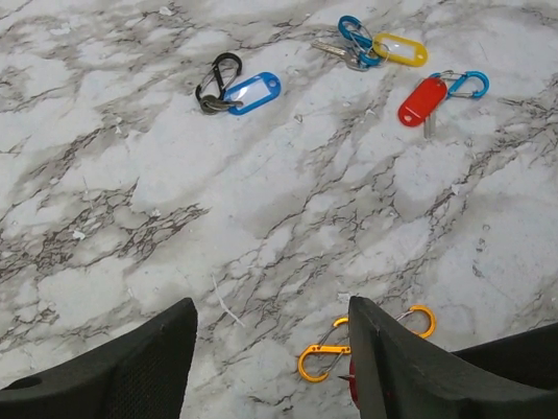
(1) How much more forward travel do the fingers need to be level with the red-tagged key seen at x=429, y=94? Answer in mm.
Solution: 226 mm.
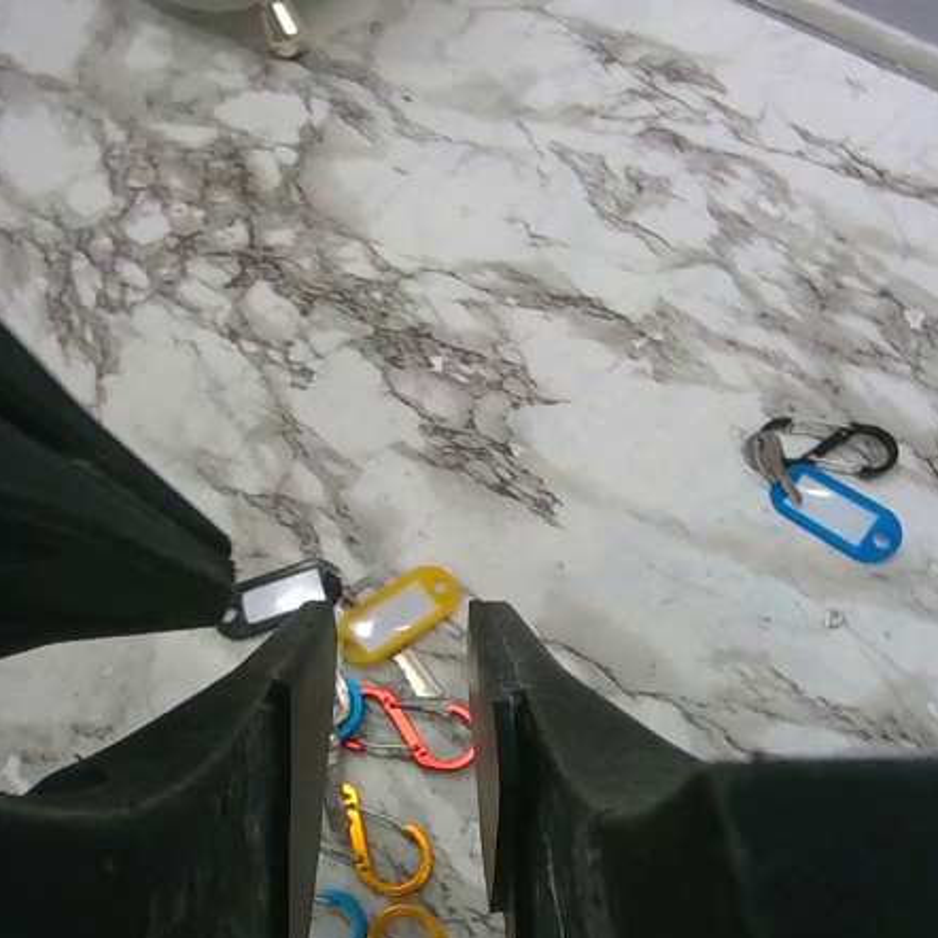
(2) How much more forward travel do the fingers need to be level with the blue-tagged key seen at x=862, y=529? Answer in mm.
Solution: 105 mm.
